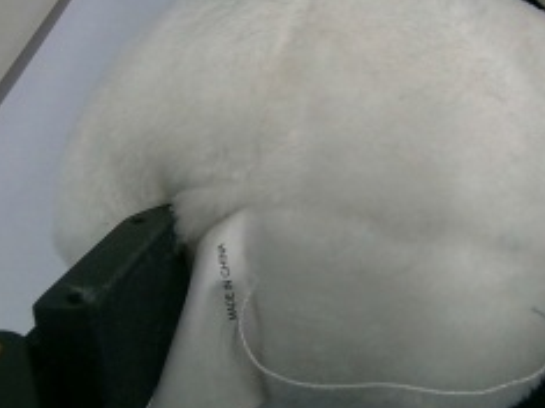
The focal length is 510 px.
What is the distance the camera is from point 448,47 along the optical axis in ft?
0.29

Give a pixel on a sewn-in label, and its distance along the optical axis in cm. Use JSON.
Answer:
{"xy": [221, 314], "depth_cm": 8.7}

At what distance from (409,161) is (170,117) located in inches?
1.75

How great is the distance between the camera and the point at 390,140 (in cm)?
8.4

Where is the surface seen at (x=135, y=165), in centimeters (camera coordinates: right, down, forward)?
(-2.6, -0.7, 9.9)

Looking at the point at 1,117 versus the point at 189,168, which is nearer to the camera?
the point at 189,168

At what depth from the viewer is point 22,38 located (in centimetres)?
26.9

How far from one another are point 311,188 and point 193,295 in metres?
0.03

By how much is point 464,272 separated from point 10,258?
200mm

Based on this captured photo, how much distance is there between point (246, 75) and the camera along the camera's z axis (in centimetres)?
9.2

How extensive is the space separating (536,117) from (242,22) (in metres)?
0.06

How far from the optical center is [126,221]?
0.09 m

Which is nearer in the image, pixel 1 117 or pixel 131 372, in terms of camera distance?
pixel 131 372

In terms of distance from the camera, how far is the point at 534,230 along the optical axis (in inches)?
3.19

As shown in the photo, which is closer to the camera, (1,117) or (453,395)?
(453,395)

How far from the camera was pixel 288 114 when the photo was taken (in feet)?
0.29

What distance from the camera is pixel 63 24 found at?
289 millimetres

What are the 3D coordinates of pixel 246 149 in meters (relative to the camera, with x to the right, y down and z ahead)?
(-0.004, -0.010, 0.090)
